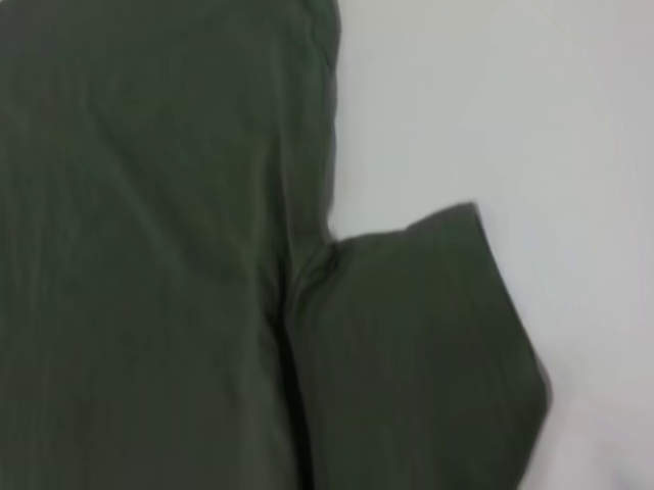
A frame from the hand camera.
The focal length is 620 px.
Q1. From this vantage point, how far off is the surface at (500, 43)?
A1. I'd estimate 32.3 cm.

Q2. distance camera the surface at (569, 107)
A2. I'd estimate 29.0 cm.

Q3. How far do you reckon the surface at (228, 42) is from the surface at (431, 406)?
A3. Looks like 29.5 cm.

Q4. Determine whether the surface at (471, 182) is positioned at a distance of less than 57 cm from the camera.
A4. yes

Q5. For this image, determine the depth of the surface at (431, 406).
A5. Around 26.6 cm.

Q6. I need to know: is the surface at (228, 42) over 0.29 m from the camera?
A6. yes

